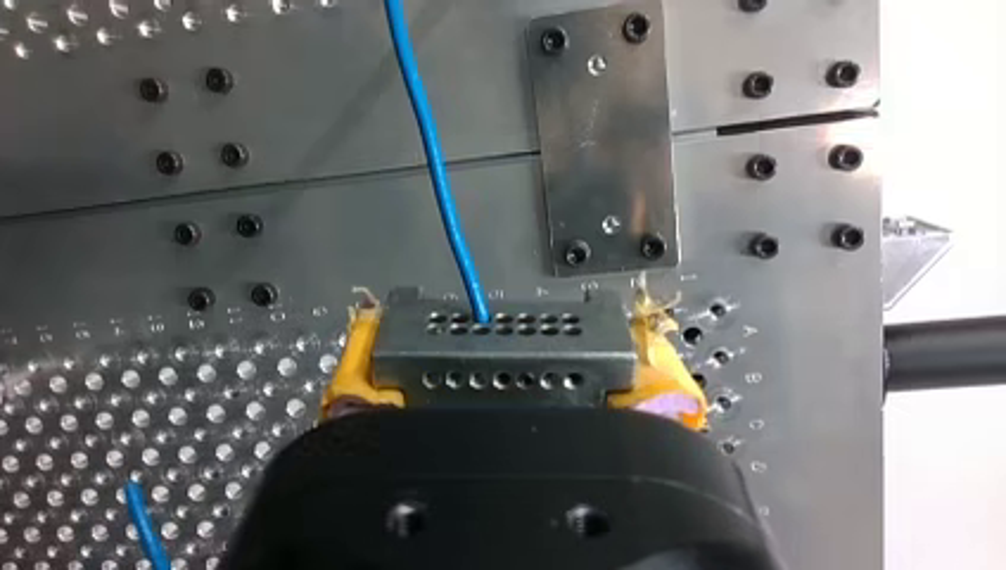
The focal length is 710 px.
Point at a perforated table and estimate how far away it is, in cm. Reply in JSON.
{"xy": [119, 357], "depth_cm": 34.2}
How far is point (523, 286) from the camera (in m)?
0.307
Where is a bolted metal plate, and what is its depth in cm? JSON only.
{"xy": [601, 143], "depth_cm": 29.6}
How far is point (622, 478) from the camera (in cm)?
7.9
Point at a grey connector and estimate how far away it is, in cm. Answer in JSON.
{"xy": [497, 340], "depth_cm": 11.8}
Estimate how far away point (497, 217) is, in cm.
30.8
